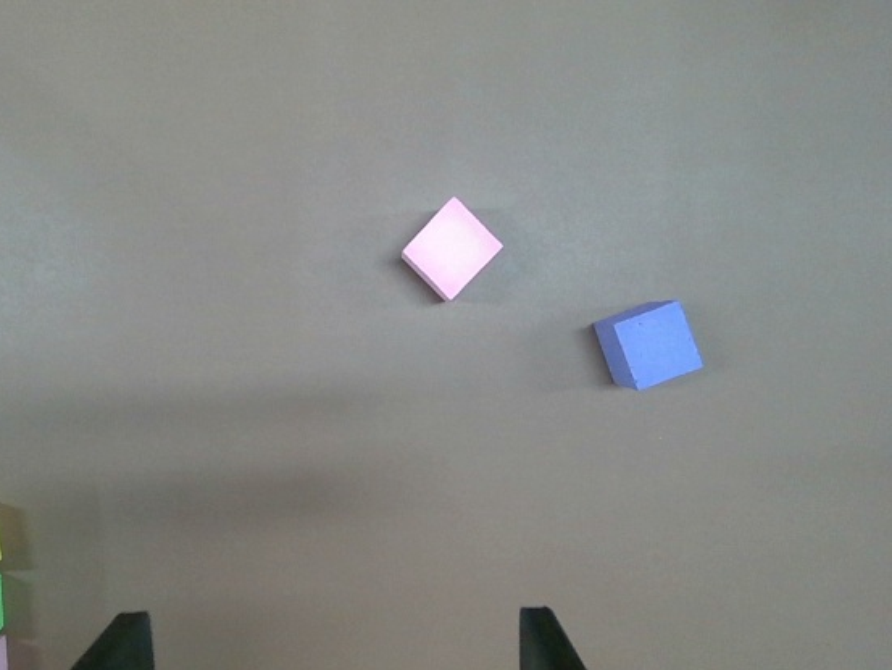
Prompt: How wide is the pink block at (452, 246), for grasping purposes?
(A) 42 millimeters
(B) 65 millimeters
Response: B

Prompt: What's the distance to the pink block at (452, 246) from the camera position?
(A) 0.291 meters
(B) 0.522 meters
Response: B

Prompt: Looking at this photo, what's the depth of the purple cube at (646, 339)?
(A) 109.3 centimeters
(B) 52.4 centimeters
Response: B

